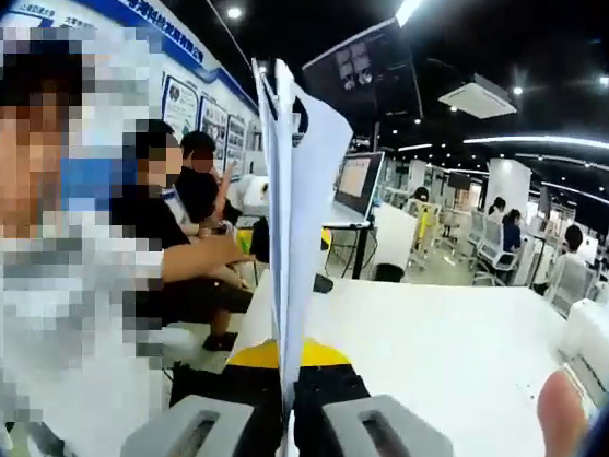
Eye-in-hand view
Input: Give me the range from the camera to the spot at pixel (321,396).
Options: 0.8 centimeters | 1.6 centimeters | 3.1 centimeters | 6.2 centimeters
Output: 6.2 centimeters
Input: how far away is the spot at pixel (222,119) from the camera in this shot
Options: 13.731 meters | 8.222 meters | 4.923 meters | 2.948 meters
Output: 2.948 meters
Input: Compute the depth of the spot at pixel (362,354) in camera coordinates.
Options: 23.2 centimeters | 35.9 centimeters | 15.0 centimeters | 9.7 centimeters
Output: 35.9 centimeters
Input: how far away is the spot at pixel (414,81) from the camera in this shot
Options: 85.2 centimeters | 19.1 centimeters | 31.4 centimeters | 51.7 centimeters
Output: 51.7 centimeters
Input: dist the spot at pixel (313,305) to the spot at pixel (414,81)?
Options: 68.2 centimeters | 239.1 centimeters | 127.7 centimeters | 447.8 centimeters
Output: 68.2 centimeters
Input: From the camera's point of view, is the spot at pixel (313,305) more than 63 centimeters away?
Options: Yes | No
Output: No
